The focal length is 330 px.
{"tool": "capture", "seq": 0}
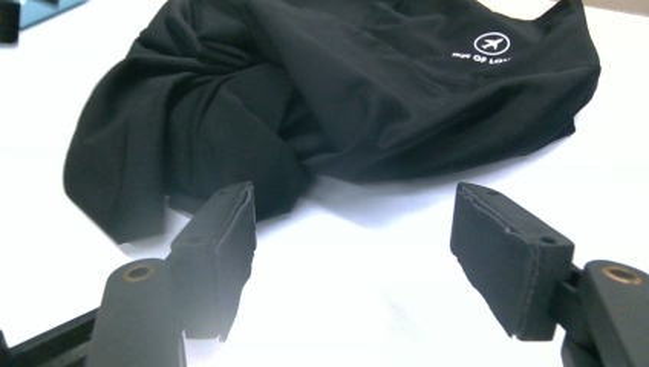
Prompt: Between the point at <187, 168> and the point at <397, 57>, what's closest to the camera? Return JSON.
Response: {"estimate": "point at <187, 168>"}

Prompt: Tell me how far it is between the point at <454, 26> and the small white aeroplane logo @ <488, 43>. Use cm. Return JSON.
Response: {"estimate_cm": 3.3}

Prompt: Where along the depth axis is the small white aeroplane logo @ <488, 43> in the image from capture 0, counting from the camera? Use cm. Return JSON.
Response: {"estimate_cm": 23.5}

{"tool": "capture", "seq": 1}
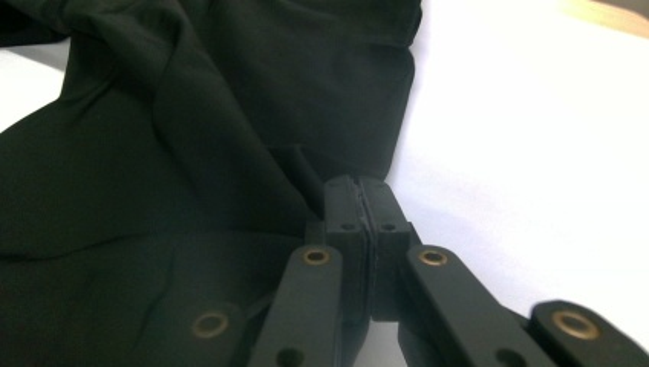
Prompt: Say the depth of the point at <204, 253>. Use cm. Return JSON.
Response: {"estimate_cm": 11.8}

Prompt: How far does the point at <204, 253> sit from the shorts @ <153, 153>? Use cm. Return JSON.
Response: {"estimate_cm": 6.6}

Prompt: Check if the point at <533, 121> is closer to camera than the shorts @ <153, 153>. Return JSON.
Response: {"estimate": false}

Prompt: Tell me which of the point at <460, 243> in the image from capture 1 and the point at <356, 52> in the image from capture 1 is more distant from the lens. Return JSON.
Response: {"estimate": "point at <356, 52> in the image from capture 1"}

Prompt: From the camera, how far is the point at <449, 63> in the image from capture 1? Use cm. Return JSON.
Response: {"estimate_cm": 21.7}

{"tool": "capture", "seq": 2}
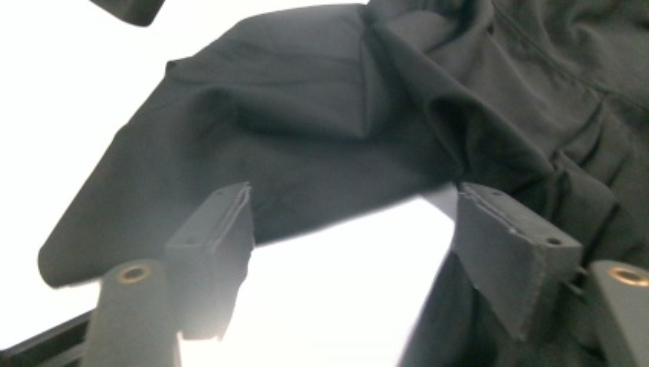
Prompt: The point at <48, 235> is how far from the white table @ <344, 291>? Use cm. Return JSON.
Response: {"estimate_cm": 11.8}

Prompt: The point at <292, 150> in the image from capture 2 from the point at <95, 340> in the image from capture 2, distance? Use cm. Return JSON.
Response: {"estimate_cm": 12.2}

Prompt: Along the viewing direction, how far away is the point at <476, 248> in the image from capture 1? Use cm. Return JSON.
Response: {"estimate_cm": 14.7}

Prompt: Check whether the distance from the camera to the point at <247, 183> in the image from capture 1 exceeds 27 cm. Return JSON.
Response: {"estimate": false}

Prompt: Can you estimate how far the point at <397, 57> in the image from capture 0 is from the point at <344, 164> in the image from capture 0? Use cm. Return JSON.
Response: {"estimate_cm": 9.9}

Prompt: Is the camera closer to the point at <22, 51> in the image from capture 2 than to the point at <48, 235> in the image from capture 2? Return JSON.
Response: {"estimate": false}

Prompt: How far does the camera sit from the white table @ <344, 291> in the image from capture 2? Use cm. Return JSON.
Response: {"estimate_cm": 13.3}

